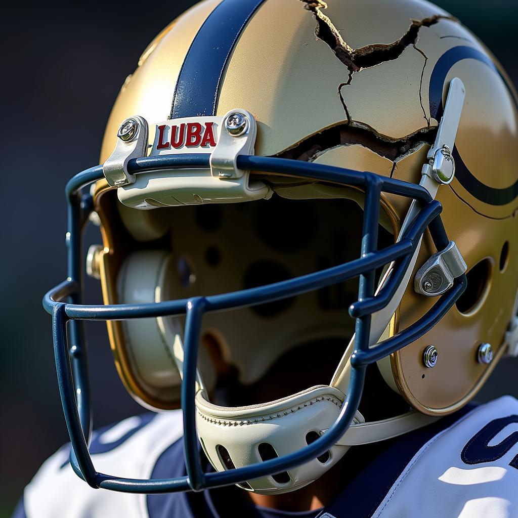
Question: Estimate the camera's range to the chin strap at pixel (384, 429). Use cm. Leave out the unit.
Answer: 60.9

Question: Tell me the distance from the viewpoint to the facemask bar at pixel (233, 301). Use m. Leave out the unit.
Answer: 0.537

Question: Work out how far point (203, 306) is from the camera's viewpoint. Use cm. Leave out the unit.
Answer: 53.9

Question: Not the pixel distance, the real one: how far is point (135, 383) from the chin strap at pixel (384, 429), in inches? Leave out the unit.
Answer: 7.2

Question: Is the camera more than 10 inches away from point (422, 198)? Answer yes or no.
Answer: yes

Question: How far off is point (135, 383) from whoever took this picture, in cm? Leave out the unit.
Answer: 69.6

